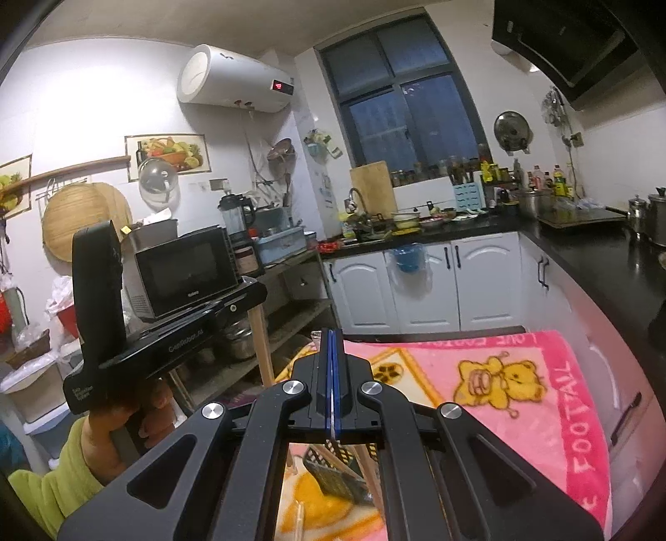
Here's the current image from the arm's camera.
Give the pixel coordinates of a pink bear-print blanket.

x=520, y=375

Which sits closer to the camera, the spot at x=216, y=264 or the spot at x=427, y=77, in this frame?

The spot at x=216, y=264

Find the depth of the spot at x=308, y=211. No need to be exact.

78 inches

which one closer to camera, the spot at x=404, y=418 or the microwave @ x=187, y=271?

The spot at x=404, y=418

